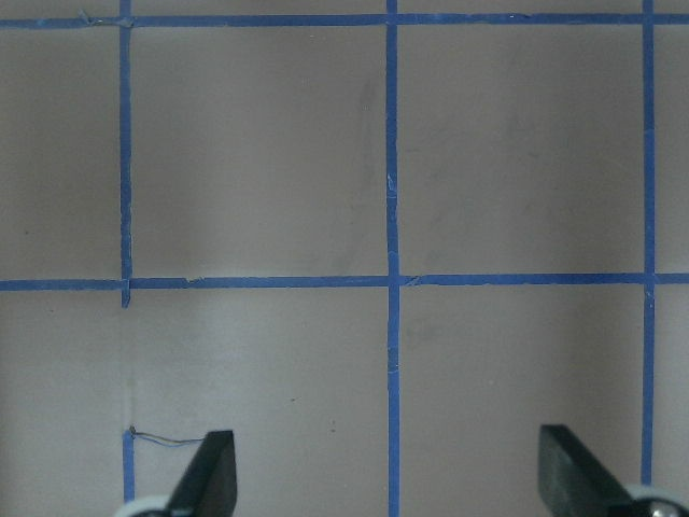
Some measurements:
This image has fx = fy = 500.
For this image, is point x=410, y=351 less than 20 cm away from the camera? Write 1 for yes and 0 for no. 0
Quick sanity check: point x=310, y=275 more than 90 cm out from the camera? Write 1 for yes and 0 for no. 0
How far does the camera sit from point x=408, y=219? About 46 cm
